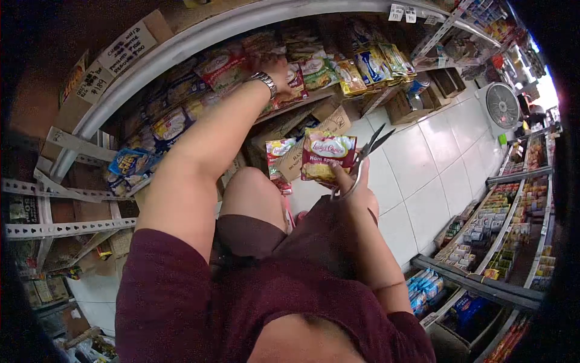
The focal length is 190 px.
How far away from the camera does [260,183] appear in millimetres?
500

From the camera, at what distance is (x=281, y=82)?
13.87 inches

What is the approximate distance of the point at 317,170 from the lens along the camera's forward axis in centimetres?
38.3

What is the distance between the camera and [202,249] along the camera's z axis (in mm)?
197

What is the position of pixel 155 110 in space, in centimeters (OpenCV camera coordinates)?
(-32.8, -17.2, 36.3)

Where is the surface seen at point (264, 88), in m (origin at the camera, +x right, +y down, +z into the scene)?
(-0.036, -0.158, 0.300)

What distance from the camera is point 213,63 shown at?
0.354m

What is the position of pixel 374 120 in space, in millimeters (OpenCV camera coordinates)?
(537, -350, 985)

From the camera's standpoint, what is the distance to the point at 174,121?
39.3cm

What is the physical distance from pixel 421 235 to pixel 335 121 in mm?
945

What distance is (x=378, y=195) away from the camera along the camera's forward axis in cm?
98.5

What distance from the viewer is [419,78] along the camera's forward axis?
2.383 feet

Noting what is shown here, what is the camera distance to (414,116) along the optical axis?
37.09 inches
